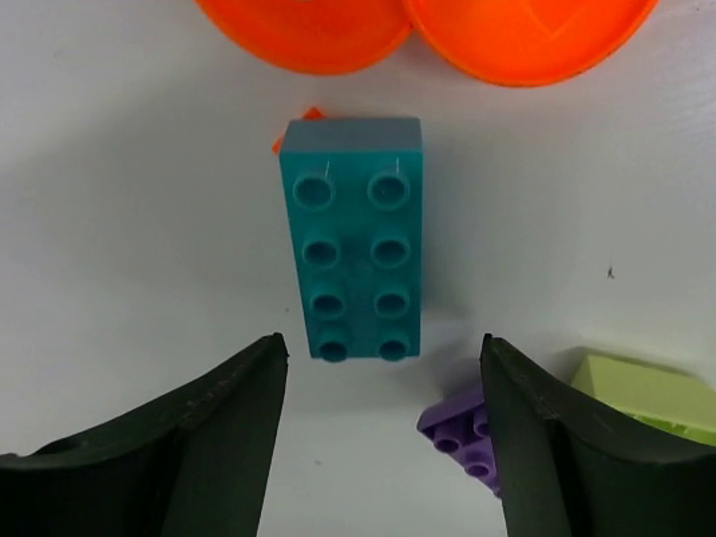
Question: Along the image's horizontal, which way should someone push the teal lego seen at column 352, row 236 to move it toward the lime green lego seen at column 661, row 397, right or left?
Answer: Right.

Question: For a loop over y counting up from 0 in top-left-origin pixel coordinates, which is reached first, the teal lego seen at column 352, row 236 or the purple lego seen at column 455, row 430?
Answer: The teal lego.

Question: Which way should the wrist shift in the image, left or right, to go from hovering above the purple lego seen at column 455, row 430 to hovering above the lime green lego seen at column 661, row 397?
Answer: Right.

